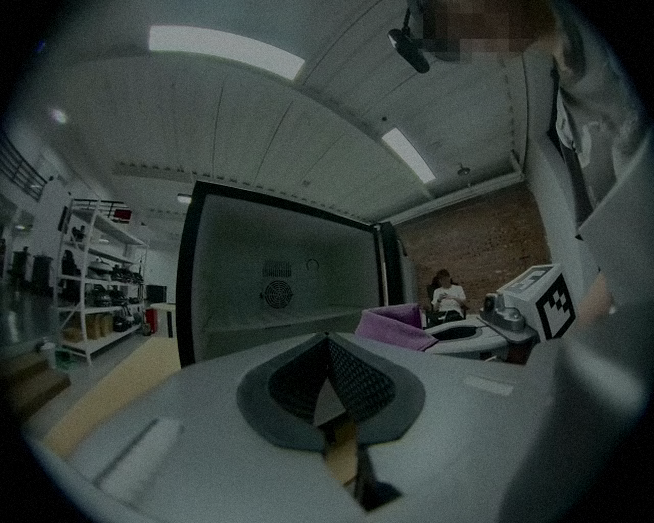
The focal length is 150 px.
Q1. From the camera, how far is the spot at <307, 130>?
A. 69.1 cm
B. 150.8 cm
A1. B. 150.8 cm

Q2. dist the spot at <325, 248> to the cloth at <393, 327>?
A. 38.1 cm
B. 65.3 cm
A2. A. 38.1 cm

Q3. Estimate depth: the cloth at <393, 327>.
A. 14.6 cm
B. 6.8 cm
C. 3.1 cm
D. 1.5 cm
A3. A. 14.6 cm

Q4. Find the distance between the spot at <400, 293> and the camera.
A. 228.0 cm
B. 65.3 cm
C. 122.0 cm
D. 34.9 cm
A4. D. 34.9 cm

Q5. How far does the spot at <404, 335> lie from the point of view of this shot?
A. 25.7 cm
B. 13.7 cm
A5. B. 13.7 cm

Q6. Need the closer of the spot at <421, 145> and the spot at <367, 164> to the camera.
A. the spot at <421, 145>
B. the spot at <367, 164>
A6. A. the spot at <421, 145>

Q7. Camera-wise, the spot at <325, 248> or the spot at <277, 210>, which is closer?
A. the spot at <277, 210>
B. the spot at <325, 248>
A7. A. the spot at <277, 210>

